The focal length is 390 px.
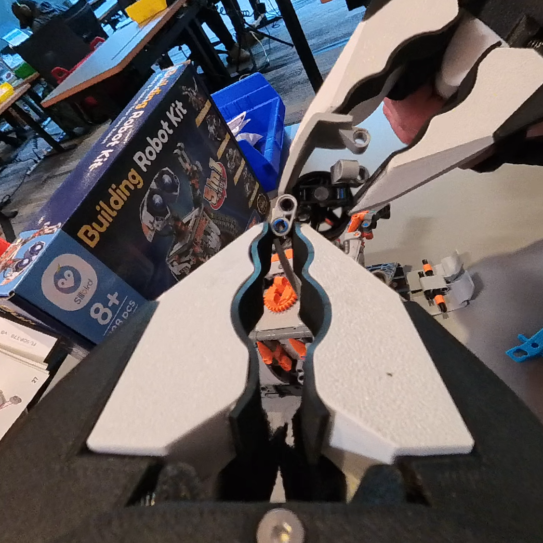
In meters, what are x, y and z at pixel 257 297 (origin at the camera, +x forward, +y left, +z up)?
(0.105, 0.003, -0.007)

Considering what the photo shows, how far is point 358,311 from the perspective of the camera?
3.57 inches

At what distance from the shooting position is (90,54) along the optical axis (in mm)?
2882

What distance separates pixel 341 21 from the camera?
2.993 meters

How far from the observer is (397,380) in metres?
0.074

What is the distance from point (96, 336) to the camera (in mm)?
336

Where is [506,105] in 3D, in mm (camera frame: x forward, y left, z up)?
(152, -95, 67)

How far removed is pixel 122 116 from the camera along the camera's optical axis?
41.4 cm

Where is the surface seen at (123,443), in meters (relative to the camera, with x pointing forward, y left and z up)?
(0.065, 0.024, -0.028)

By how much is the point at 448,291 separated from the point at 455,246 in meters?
0.058

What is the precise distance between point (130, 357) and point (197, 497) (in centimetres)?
3.3

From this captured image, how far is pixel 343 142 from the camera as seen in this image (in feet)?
0.529

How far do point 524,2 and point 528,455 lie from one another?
18.1cm

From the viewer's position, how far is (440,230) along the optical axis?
1.361 feet

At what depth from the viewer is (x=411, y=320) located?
8.8 centimetres
